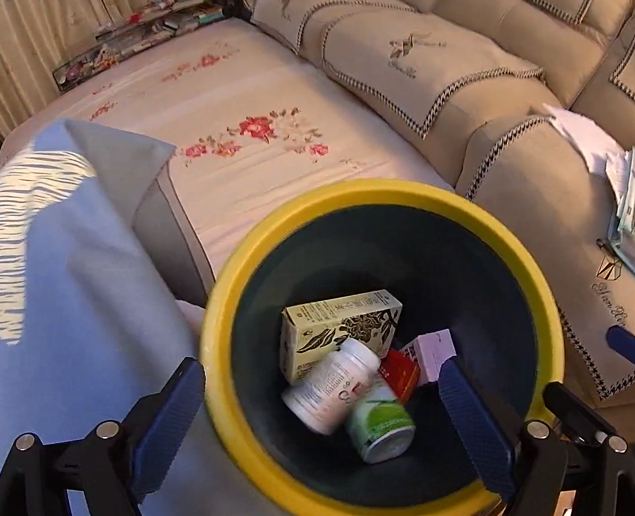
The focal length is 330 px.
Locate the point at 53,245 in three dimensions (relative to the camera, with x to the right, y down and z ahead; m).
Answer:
(-0.165, -0.011, 0.153)

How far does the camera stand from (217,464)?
11.8 cm

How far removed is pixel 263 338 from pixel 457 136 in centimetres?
70.5

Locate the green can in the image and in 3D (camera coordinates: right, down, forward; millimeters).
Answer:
(382,426), at (55, 142, 244)

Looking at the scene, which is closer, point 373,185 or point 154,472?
point 154,472

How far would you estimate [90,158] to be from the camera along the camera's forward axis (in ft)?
0.70

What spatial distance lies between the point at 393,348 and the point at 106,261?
0.29 m

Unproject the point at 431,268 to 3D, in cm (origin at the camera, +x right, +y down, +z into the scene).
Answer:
(10.0, 0.8, 27.2)

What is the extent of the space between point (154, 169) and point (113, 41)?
2.13m

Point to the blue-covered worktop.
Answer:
(31, 352)

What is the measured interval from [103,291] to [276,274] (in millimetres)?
124

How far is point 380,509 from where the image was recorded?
0.13 meters

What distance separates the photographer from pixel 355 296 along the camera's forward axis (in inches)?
12.02

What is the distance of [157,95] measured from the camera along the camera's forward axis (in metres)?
1.19

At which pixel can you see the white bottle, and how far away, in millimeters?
(332, 385), 257 millimeters

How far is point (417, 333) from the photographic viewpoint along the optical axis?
0.33 m

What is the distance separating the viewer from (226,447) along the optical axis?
145 millimetres

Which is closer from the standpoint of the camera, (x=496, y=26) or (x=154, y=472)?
(x=154, y=472)

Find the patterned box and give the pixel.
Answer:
[339, 318]

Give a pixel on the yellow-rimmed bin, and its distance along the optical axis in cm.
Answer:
(236, 436), 14.7 cm

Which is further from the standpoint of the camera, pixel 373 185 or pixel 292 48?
pixel 292 48

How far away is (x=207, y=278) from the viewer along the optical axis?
461 millimetres
